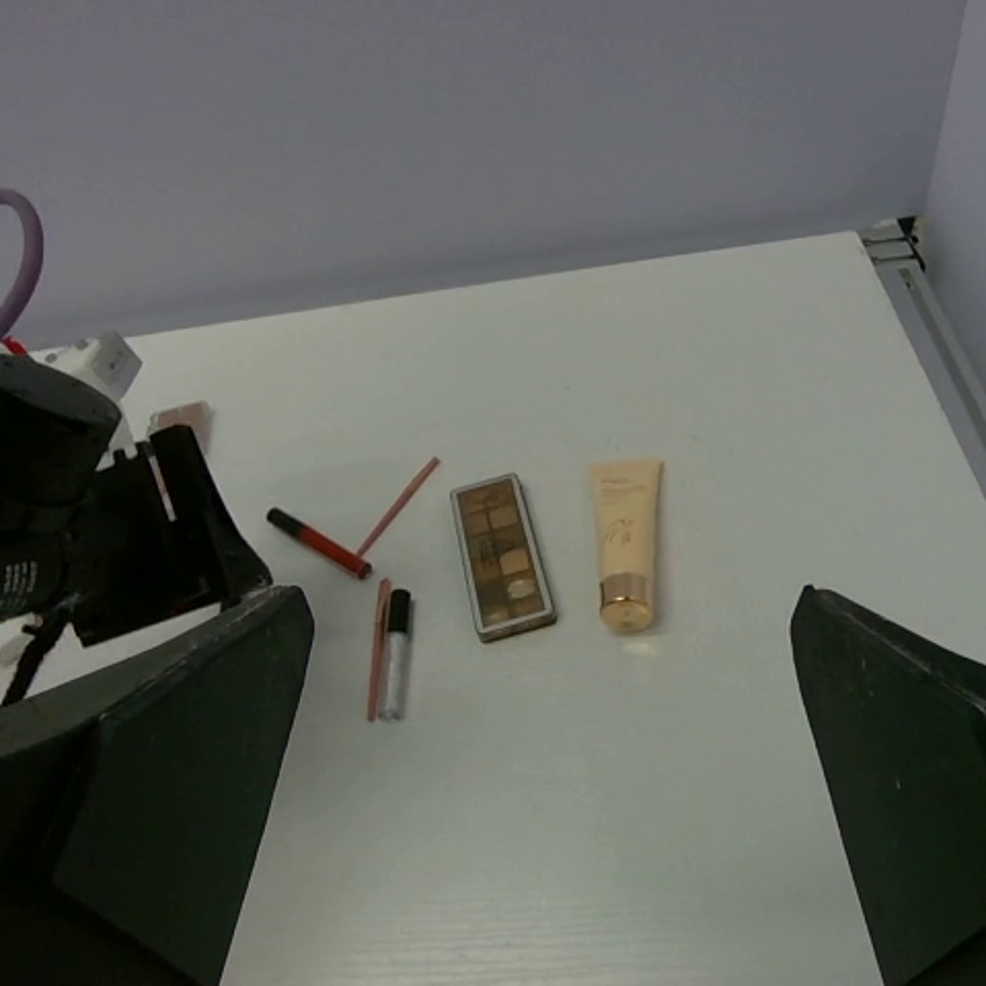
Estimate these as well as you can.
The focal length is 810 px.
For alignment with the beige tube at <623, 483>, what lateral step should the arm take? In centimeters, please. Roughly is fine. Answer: 5cm to the right
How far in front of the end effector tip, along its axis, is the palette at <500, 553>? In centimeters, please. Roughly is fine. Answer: ~25cm
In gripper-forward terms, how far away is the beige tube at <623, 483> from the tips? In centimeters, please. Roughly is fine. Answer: ~29cm
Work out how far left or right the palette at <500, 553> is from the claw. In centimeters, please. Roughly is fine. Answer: 3cm to the left
